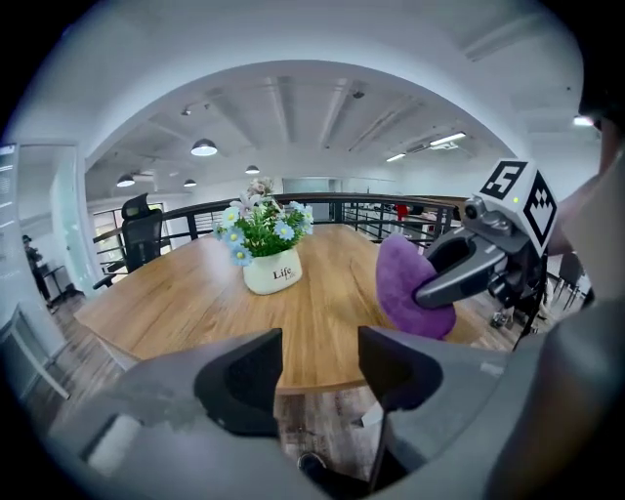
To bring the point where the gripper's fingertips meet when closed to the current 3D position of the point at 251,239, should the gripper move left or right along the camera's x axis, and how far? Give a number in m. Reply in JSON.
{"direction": "left", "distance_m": 0.117}

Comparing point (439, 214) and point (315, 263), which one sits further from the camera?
point (439, 214)

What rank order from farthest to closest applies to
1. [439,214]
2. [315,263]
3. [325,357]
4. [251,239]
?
[439,214]
[315,263]
[251,239]
[325,357]

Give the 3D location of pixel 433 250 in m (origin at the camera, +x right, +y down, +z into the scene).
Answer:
(0.149, -0.003, 0.159)

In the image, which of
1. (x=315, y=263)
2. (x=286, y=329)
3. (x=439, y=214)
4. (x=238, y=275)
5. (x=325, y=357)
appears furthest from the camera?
(x=439, y=214)

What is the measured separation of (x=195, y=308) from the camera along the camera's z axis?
9.07 inches

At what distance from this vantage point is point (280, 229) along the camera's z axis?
0.238m

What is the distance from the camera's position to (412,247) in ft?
0.485

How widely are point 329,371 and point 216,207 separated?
1295 millimetres

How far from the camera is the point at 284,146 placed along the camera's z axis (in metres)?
5.000

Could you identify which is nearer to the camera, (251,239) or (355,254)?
(251,239)

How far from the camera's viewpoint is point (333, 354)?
0.160 meters

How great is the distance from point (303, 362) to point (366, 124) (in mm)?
5657

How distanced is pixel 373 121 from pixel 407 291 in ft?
17.795

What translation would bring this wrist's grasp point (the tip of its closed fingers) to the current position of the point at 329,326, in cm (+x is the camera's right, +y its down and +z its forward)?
(1.2, 5.7, 9.5)

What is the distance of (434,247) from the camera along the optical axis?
0.528 ft

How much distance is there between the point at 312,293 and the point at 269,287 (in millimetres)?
87

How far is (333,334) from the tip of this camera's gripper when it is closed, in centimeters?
10.4

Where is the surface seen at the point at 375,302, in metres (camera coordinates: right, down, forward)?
(0.108, 0.091, 0.250)

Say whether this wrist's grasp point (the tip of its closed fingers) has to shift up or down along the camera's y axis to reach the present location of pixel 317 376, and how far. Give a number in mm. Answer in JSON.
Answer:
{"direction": "down", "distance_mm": 83}

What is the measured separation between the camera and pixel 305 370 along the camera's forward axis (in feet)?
0.463

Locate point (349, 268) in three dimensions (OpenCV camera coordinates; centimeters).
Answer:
(8.8, 4.1, 38.5)

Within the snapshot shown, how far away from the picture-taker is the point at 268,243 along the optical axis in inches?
9.88

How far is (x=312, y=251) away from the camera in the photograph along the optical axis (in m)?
0.516

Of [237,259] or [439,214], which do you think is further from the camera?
[439,214]

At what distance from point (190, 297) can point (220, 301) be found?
84 mm

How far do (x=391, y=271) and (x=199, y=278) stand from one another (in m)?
0.444
